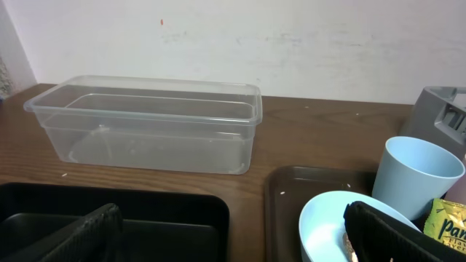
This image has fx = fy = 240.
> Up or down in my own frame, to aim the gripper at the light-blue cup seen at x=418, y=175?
down
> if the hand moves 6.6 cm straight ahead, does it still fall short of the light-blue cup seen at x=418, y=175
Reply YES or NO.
YES
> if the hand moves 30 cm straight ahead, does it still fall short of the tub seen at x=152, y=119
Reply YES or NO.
NO
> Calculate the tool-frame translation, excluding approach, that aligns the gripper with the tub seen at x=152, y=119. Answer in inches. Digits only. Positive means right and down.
-4.1, 1.9
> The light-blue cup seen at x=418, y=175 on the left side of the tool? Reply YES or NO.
NO
